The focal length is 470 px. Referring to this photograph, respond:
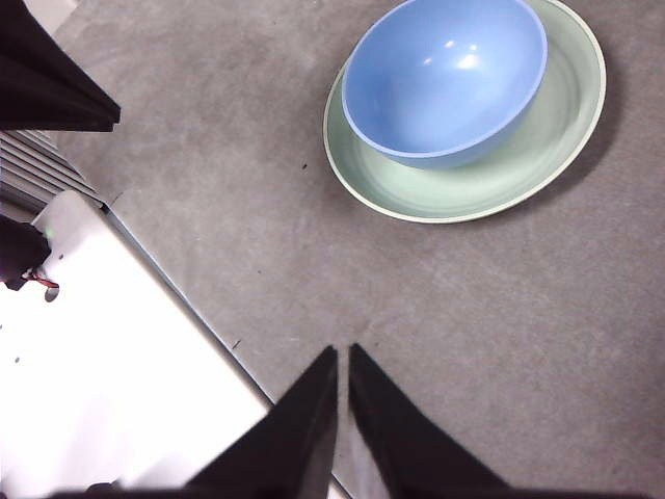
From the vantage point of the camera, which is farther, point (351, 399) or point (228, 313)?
point (228, 313)

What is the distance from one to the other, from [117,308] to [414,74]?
324 mm

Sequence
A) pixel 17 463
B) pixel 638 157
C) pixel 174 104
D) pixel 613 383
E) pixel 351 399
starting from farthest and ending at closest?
pixel 174 104
pixel 17 463
pixel 638 157
pixel 613 383
pixel 351 399

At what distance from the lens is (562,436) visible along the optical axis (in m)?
0.265

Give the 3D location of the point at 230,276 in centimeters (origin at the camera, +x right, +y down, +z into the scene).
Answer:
(-9.2, 2.3, 39.1)

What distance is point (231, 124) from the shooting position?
45.4 centimetres

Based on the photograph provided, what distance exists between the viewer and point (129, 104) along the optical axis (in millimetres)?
524

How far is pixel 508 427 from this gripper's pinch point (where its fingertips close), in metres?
0.197

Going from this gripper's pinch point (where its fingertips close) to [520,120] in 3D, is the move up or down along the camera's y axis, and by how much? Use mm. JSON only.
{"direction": "up", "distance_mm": 108}

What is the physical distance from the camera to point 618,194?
0.299 metres

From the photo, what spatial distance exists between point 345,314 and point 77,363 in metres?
0.256

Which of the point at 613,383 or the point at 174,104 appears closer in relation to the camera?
the point at 613,383

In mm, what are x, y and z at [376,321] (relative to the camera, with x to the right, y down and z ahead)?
(25, 52, 330)

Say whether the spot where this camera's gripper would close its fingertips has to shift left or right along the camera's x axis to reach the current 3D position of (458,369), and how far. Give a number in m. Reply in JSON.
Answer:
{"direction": "right", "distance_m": 0.074}

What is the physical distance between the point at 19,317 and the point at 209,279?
0.225 m

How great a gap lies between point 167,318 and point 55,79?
0.238m

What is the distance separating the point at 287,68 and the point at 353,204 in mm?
171

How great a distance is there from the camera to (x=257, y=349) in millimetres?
357

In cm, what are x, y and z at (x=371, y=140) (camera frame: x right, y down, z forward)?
(2.1, -7.3, 31.8)

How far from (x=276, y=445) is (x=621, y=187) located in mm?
301

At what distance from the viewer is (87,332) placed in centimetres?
42.6

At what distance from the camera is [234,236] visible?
40.4 cm

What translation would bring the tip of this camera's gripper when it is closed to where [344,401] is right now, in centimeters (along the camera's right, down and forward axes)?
(0.2, 7.5, 19.5)

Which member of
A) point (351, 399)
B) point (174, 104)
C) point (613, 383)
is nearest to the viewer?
point (351, 399)

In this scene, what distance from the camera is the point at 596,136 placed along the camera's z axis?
0.318 m

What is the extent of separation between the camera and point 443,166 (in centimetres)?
31.0
